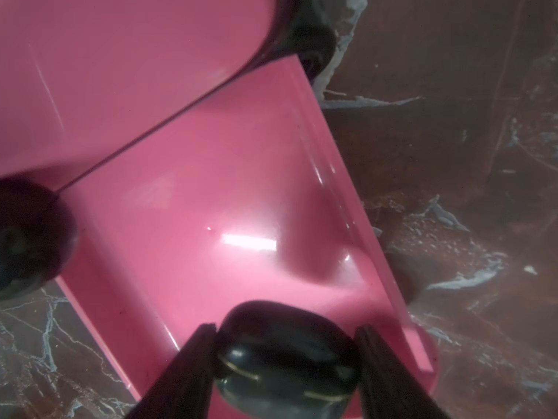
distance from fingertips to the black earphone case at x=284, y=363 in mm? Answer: 14 mm
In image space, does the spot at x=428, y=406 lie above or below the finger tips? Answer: below
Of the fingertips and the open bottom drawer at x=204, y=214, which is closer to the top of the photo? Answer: the open bottom drawer at x=204, y=214
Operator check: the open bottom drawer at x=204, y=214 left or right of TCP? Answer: left
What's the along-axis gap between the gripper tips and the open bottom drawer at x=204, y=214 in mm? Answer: 64 mm
